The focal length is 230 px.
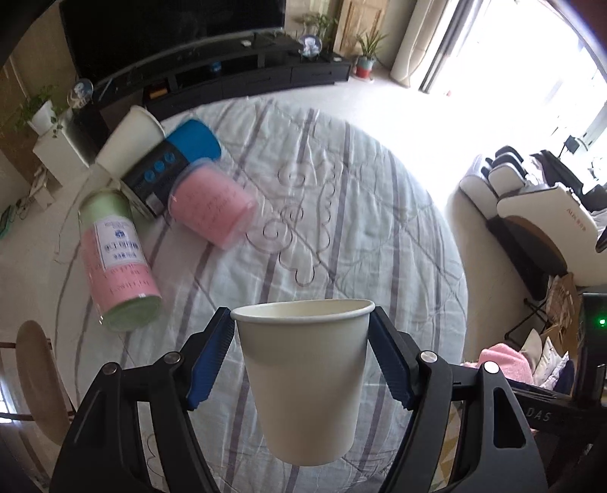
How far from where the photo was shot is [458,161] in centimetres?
142.2

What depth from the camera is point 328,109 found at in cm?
142.5

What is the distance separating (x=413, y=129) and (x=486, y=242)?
1.003m

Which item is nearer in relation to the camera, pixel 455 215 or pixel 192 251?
pixel 192 251

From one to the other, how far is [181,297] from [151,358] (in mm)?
72

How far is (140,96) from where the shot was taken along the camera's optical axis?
1.166 metres

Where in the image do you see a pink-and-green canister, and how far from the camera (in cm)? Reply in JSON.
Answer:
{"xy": [118, 262], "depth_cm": 15.1}

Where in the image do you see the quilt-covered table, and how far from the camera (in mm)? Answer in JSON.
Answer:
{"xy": [342, 212], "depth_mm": 256}

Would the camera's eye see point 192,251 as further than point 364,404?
Yes

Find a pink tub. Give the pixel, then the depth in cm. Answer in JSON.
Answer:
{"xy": [213, 205], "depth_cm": 18.6}

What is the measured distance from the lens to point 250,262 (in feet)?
0.741

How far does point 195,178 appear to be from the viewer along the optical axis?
0.616ft

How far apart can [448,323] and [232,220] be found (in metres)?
0.251

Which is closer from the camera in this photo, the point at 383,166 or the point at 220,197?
the point at 220,197

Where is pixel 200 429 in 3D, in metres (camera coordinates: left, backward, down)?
(0.091, -0.155, 0.168)

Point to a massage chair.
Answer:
(539, 212)

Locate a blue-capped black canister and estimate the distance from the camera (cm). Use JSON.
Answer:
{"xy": [171, 167], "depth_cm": 19.9}

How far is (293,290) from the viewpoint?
0.219 metres

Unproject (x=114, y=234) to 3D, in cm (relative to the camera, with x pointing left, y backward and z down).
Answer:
(16.3, -16.1, -1.3)

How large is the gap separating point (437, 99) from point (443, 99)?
0.173m

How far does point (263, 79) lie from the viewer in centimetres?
129.2

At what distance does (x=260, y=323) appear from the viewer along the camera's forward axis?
3.43 inches

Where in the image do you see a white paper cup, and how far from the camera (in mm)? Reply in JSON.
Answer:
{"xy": [305, 376], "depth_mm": 85}
